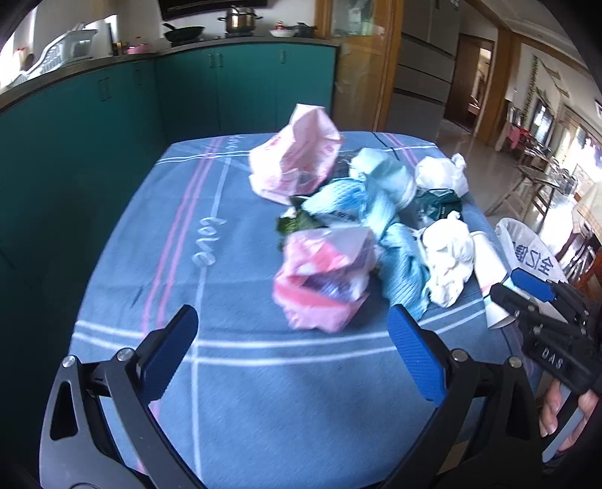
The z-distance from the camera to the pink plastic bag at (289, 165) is 25.2 cm.
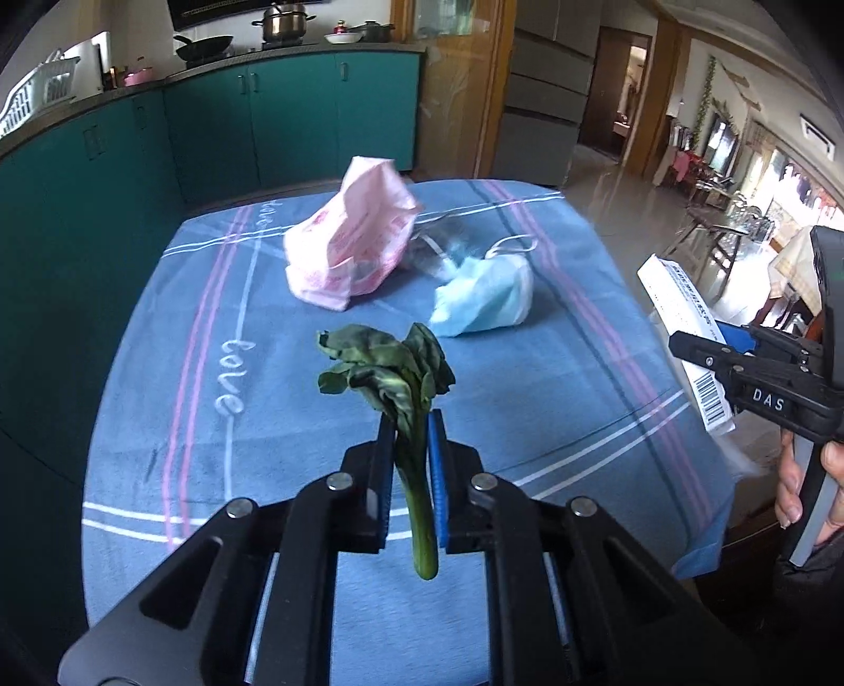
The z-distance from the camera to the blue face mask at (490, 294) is 21.6 cm.
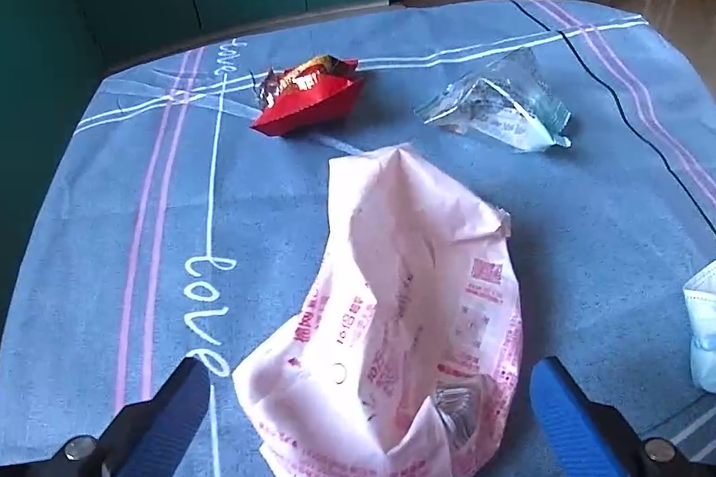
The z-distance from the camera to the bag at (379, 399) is 11.0 cm.
